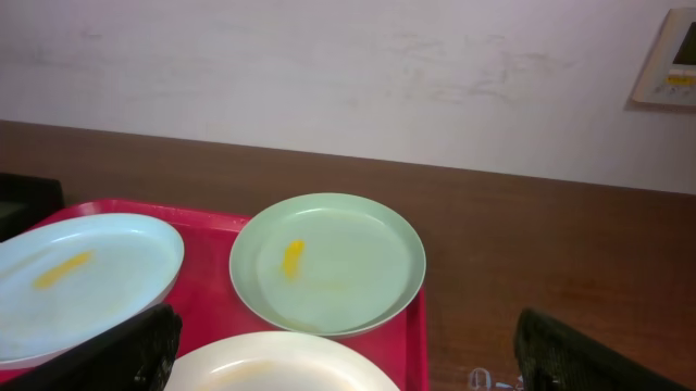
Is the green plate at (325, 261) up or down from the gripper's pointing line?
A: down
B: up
A: down
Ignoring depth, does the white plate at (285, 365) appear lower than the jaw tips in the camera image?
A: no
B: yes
B: yes
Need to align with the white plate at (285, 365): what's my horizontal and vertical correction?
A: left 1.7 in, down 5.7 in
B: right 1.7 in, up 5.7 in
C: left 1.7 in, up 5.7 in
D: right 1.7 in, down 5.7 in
A: left 1.7 in, down 5.7 in
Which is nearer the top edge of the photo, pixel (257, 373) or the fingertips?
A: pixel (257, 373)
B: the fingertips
B: the fingertips
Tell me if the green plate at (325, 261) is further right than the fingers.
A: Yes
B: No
B: No
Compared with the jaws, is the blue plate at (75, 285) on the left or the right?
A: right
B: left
B: left
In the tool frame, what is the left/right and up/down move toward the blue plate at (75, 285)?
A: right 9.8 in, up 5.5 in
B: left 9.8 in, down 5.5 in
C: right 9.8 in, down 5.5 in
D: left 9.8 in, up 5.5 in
B: left 9.8 in, down 5.5 in
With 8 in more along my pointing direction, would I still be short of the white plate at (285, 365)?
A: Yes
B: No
B: No
